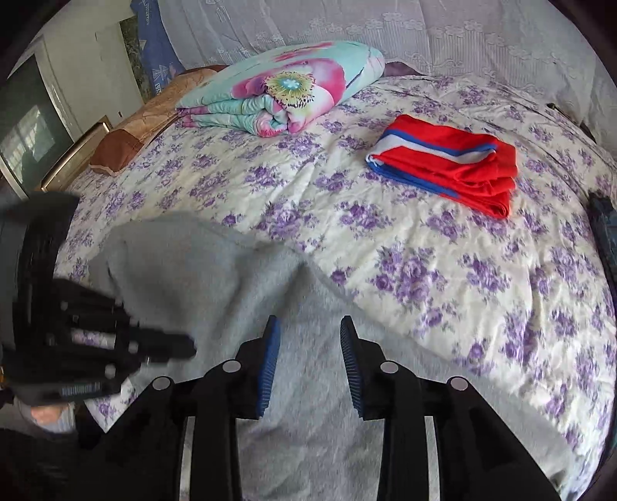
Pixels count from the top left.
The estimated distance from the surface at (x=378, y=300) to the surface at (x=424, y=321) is 5.0 cm.
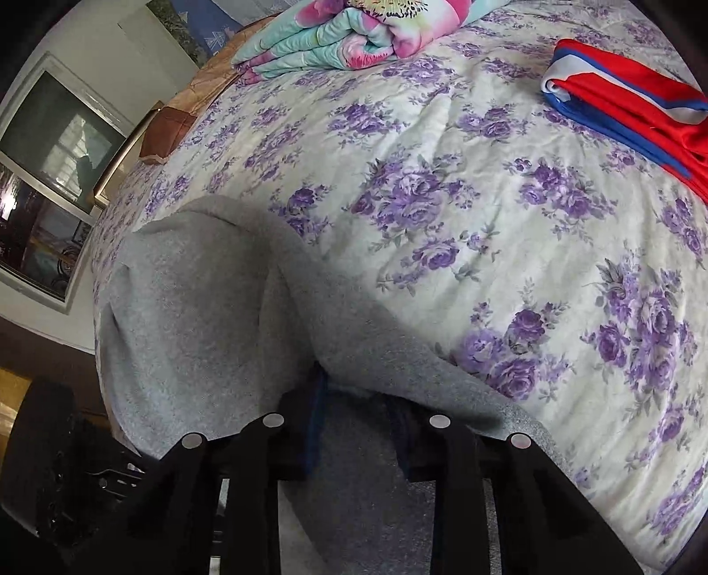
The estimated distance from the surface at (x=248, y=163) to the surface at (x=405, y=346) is 23.8 cm.
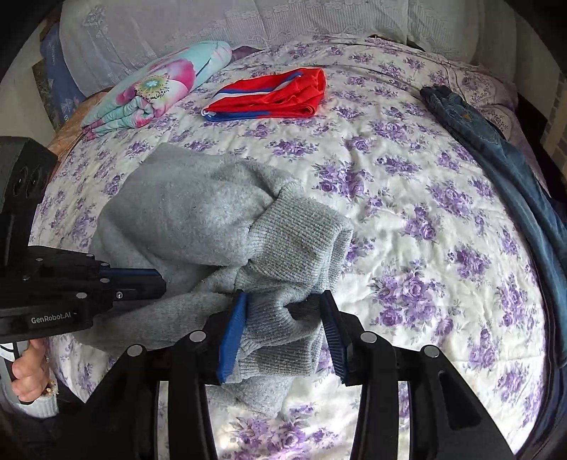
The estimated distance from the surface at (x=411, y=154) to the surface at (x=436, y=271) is 19.4 cm.
